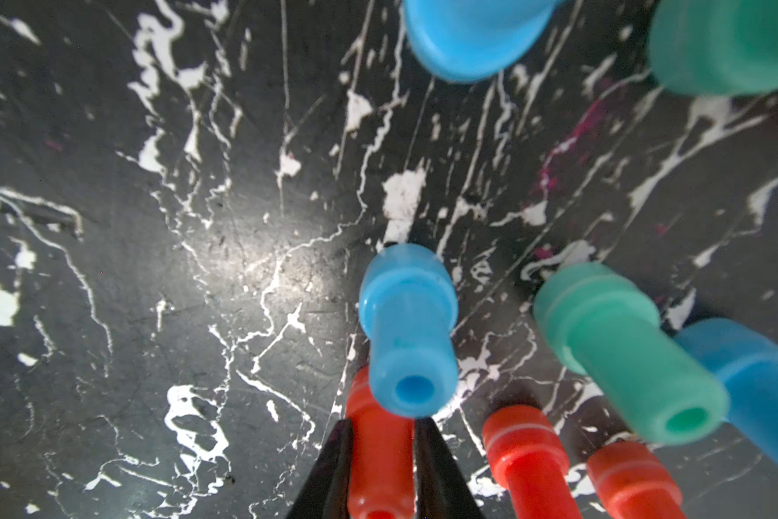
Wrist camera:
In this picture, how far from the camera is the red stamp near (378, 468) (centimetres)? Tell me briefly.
7.7 cm, roughly.
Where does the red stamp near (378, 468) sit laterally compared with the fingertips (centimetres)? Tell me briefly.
Looks like 0.3 cm to the left.
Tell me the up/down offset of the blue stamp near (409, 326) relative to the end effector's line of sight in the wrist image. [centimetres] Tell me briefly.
5.1 cm up.
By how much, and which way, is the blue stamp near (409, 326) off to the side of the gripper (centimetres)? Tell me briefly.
My estimate is 0.4 cm to the right.
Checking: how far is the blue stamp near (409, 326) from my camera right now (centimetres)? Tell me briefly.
The camera is 6.0 cm from the blue stamp near (409, 326).
